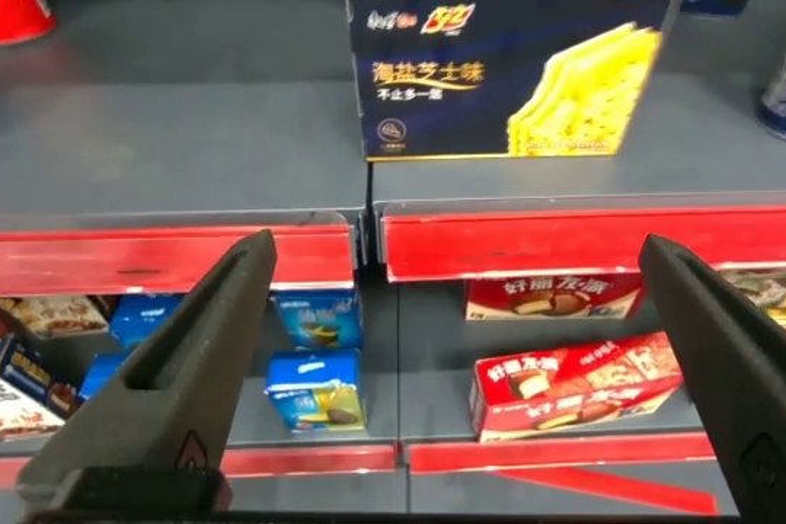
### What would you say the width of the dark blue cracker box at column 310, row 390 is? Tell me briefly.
About 91 mm across.

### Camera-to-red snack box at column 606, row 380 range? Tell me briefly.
482 mm, roughly.

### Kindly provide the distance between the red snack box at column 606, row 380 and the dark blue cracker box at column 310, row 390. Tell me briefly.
Looks like 298 mm.

